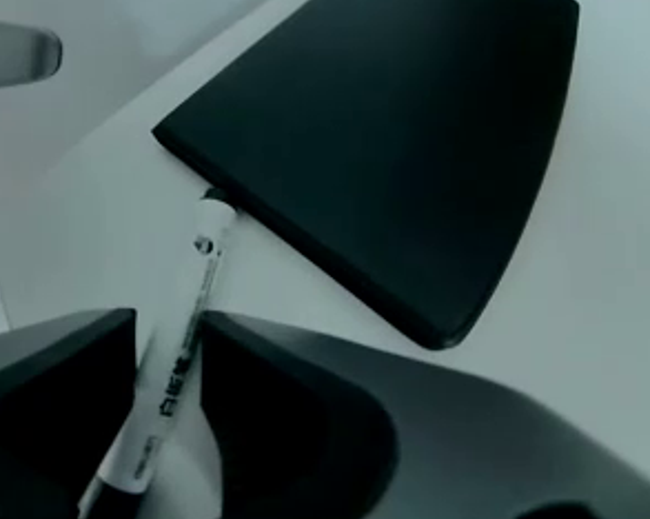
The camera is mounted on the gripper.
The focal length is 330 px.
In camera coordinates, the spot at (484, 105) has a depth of 14 cm.
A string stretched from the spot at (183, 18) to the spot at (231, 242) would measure 35 cm.
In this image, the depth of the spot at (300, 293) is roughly 13 cm.
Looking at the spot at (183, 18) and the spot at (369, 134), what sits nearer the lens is the spot at (369, 134).
